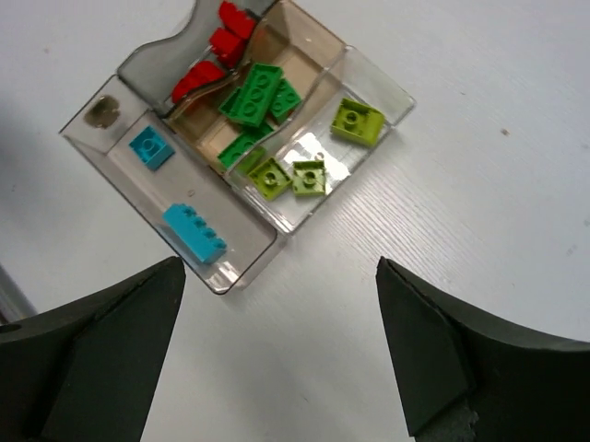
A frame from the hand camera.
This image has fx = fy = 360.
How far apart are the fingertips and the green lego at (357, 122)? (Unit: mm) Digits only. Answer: 242
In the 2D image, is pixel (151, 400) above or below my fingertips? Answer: below
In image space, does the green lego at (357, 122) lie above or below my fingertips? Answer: above
